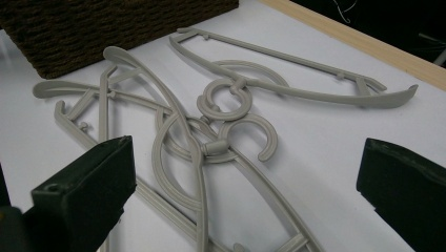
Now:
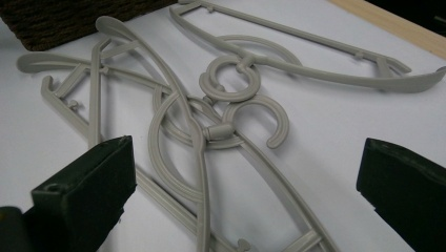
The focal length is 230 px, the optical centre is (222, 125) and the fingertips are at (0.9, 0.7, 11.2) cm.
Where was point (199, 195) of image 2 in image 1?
[198, 205]
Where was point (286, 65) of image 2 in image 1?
[275, 86]
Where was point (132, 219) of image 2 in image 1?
[138, 229]
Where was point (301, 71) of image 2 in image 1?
[288, 92]
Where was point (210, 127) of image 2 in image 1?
[207, 144]
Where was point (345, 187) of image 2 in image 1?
[331, 195]
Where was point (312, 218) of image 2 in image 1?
[300, 223]
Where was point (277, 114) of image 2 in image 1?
[266, 131]
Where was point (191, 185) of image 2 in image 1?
[191, 196]
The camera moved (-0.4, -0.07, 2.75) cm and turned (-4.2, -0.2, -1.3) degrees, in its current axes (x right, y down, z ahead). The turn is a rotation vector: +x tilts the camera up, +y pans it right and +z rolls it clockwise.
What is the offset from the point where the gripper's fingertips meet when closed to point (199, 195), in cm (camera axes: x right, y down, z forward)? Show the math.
Match in image 1: (198, 205)
Lens distortion: small
Corrected for the turn = (198, 205) rotated by (4.2, 0.2, 1.3) degrees = (198, 186)
Parallax in y = 186 − 195 = -9 px, too small to triangulate
Depth ≈ 19.9 cm
Right of the camera = (x − centre x) × depth / focal length = (199 − 222) × 19.9 / 230 = -2.0 cm
Down from the camera = (y − centre y) × depth / focal length = (195 − 125) × 19.9 / 230 = 6.1 cm
From the fingertips = (right, down, depth) − fingertips = (-2.0, 6.1, 19.9) − (0.9, 0.7, 11.2) = (-2.9, 5.4, 8.7) cm
Between the fingers? no
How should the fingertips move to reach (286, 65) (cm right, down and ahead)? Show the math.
Match in image 1: (275, 86)
Lens distortion: small
Corrected for the turn = (275, 86) rotated by (4.2, 0.2, 1.3) degrees = (278, 70)
Parallax in x = 278 − 286 = -8 px, too small to triangulate
Depth ≈ 27.9 cm
Right of the camera = (x − centre x) × depth / focal length = (286 − 222) × 27.9 / 230 = 7.8 cm
Down from the camera = (y − centre y) × depth / focal length = (65 − 125) × 27.9 / 230 = -7.3 cm
From the fingertips = (right, down, depth) − fingertips = (7.8, -7.3, 27.9) − (0.9, 0.7, 11.2) = (6.9, -8.0, 16.7) cm
Between the fingers? no
